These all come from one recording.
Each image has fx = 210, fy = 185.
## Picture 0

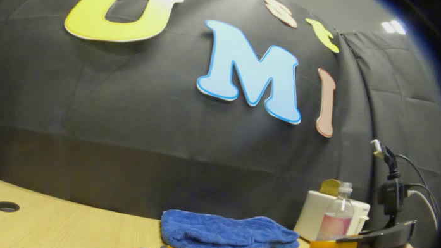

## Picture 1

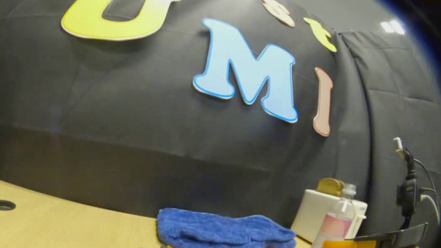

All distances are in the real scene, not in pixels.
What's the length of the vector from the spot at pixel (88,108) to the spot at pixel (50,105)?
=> 10.7cm.
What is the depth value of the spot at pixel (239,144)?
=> 58.7cm.
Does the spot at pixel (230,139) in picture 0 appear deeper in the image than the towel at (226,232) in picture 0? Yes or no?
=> Yes.
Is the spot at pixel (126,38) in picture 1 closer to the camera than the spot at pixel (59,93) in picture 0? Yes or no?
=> No.
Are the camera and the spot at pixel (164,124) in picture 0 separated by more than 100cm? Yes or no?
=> No.
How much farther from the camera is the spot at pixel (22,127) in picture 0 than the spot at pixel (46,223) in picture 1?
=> 11.2cm.
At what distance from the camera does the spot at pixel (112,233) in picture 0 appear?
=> 29.4cm.
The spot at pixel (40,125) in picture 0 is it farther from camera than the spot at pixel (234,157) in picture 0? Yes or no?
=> No.
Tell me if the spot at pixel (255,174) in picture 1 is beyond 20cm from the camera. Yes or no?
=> Yes.
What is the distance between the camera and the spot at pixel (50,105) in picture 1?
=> 37.1cm.
